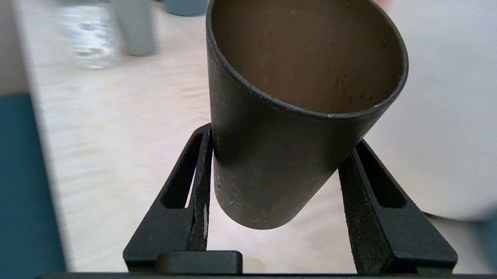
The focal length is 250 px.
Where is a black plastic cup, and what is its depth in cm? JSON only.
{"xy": [308, 55], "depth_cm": 14.5}
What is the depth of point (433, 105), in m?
0.214
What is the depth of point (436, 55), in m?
0.198
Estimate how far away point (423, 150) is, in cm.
23.8
